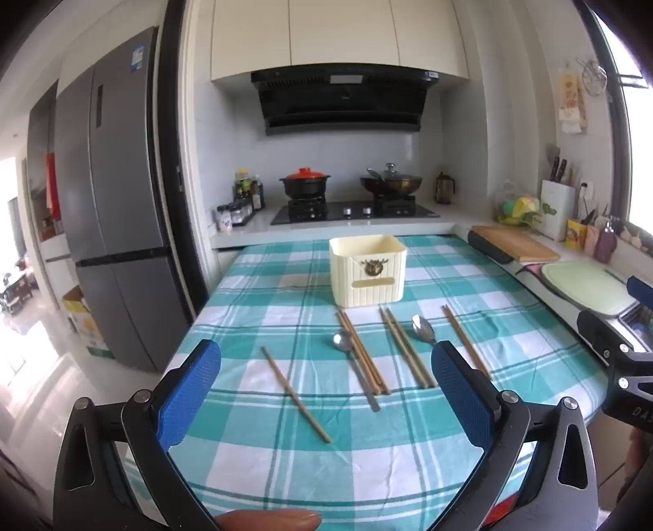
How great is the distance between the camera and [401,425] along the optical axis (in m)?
0.282

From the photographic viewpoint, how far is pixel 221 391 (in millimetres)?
348

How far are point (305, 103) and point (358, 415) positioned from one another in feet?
4.335

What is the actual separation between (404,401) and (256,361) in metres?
0.256

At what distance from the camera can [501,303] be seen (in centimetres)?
50.5

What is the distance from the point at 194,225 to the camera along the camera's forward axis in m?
0.861

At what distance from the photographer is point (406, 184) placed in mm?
1066

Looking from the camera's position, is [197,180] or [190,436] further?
[197,180]

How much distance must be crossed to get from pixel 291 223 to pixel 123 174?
2.619 feet

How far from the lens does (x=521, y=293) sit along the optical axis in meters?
0.526

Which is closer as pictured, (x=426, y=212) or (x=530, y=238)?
(x=530, y=238)

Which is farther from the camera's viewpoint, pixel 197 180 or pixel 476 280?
pixel 197 180

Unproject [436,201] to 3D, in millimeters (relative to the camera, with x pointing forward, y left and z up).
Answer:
(1378, -675, 413)

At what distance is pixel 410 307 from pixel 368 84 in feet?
3.714

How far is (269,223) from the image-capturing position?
1061mm

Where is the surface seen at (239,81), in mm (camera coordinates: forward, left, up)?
(931, 416, 927)

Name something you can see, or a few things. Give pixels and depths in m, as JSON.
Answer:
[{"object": "cream utensil box", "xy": [367, 271], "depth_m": 0.520}, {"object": "grey fridge", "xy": [114, 196], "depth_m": 0.792}, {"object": "steel spoon", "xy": [341, 341], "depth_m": 0.436}, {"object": "single chopstick", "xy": [311, 418], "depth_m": 0.302}]

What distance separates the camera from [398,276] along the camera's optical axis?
0.535 meters
